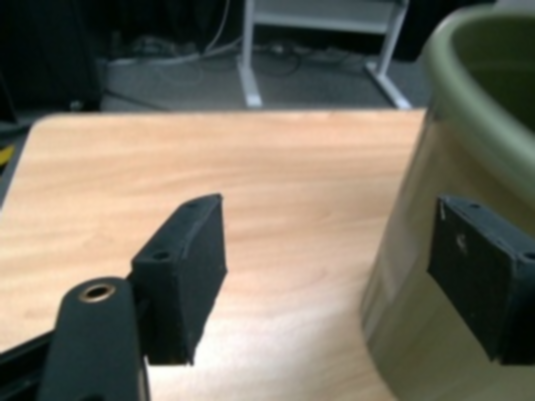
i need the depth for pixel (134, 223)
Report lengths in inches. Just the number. 12.1
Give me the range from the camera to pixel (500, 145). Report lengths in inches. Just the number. 4.5
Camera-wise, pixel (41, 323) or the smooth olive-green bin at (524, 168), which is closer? smooth olive-green bin at (524, 168)
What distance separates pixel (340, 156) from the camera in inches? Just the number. 15.8
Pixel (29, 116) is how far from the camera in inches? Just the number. 52.2
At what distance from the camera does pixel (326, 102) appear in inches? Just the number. 67.2
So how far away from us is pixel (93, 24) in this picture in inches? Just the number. 54.2
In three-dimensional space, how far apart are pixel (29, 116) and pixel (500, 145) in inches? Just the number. 60.8
